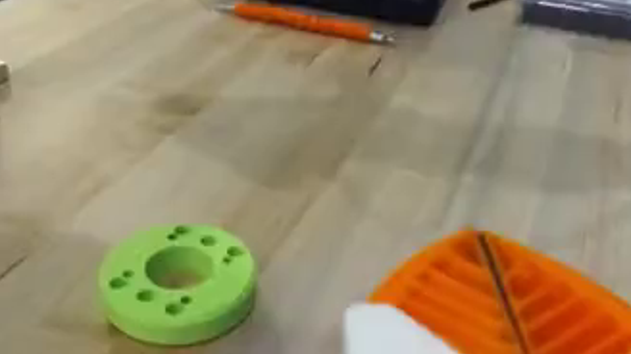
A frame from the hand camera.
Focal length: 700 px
| point (118, 147)/point (555, 75) farther from lens | point (555, 75) |
| point (337, 326)/point (531, 37) farther from lens | point (531, 37) |
| point (151, 131)/point (120, 2) farther from lens | point (120, 2) |
| point (401, 135) camera depth | 581 mm |
